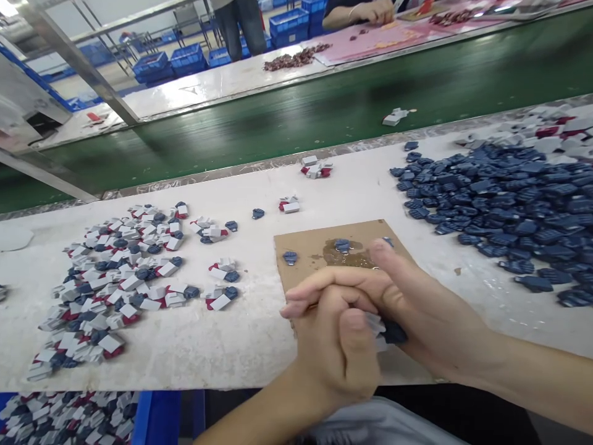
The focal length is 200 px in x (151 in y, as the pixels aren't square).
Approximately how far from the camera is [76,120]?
0.646 m

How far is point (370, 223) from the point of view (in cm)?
30.6

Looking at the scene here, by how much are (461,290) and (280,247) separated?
20.6 centimetres

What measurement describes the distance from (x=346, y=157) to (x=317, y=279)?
1.084 ft

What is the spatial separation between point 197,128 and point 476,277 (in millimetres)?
744

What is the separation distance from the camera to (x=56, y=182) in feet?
0.911

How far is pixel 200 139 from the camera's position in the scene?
564 millimetres

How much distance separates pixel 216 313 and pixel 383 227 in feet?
0.883

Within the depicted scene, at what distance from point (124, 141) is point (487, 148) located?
0.901 meters

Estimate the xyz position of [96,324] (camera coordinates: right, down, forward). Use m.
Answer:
(-0.260, 0.181, 0.199)

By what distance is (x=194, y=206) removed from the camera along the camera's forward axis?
1.101 feet

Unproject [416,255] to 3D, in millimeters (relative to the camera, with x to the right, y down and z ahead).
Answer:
(141, 54, 282)

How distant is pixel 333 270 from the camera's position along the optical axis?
0.503ft

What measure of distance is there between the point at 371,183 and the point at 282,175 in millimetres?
148

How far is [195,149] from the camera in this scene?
566 millimetres

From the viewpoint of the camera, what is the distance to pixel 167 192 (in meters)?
0.358

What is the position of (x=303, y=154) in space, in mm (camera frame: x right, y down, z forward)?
(10, -175, 400)

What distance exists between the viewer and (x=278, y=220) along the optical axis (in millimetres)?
315
